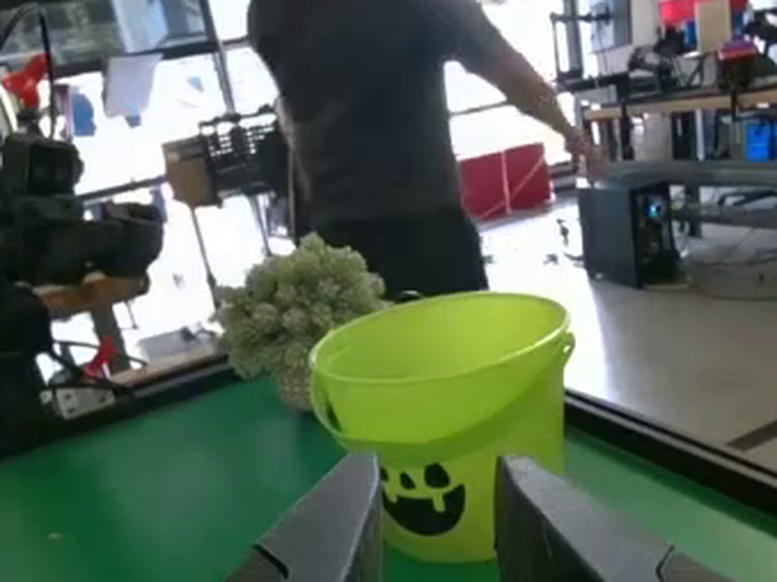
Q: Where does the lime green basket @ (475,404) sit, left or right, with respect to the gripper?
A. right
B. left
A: A
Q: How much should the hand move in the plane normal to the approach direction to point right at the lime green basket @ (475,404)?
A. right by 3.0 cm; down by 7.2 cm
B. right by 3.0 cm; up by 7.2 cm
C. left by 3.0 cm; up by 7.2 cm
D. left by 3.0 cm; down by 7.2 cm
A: A
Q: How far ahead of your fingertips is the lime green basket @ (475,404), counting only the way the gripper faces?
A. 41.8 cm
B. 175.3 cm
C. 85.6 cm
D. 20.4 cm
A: D
